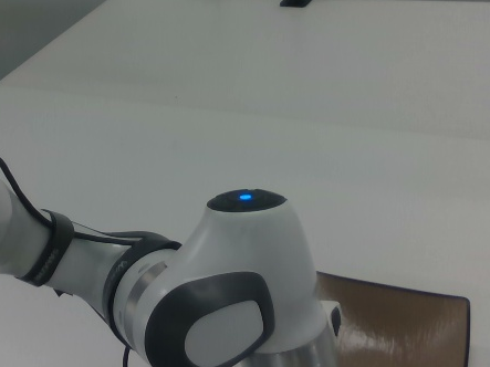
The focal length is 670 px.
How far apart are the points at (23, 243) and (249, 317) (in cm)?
19.7
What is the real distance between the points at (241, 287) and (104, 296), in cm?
13.9
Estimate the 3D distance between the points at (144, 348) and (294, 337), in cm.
13.4
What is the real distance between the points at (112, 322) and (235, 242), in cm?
14.0
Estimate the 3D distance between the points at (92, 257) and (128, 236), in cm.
5.2
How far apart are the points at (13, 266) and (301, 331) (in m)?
0.252
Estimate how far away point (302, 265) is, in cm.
57.0
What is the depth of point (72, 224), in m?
0.608
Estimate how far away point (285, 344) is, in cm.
57.5
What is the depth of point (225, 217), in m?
0.559
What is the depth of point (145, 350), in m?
0.533
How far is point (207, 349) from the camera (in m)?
0.526
